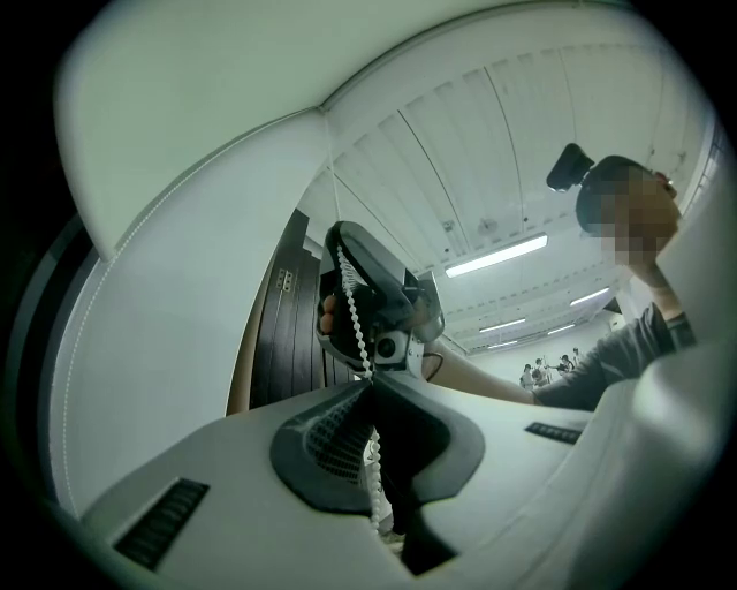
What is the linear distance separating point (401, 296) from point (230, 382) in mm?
256

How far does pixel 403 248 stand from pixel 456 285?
52.98 inches

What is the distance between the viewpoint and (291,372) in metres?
0.407

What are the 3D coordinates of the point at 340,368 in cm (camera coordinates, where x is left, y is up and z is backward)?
(10.2, -23.9, -53.5)

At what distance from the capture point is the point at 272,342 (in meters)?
0.308

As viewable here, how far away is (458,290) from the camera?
117.34 inches

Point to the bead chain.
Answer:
(351, 305)

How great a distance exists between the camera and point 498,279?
101.85 inches

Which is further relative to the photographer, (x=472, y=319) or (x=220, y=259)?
(x=472, y=319)

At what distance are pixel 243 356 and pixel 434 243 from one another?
2.112 meters

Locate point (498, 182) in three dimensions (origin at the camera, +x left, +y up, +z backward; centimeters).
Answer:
(-115.3, 102.7, -120.9)

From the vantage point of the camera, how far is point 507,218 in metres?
1.530

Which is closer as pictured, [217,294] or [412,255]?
[217,294]

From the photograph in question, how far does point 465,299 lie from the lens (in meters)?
3.231

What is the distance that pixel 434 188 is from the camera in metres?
1.363

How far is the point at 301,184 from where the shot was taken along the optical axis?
41.4 cm

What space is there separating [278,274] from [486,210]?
1972 mm

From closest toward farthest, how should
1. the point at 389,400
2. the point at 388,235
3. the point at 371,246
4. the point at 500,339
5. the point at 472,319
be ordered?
1. the point at 389,400
2. the point at 371,246
3. the point at 388,235
4. the point at 472,319
5. the point at 500,339
